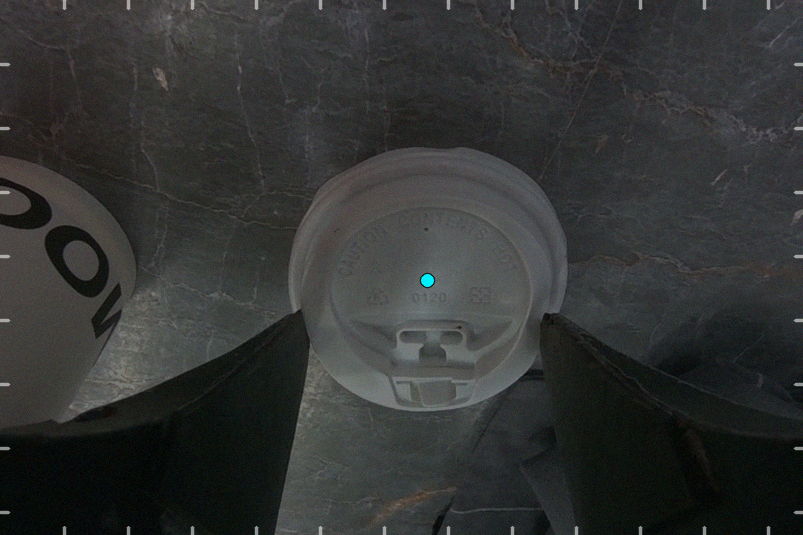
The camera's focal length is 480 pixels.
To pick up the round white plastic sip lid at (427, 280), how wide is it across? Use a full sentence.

Edge to edge, the round white plastic sip lid at (427, 280) spans 3.3 in.

